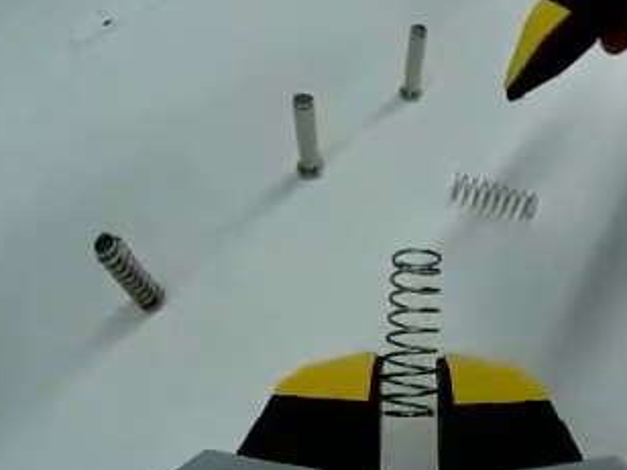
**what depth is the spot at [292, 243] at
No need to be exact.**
245 millimeters

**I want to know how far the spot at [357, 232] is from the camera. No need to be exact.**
244 millimeters

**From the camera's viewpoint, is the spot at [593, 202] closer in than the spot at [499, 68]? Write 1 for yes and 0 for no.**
1

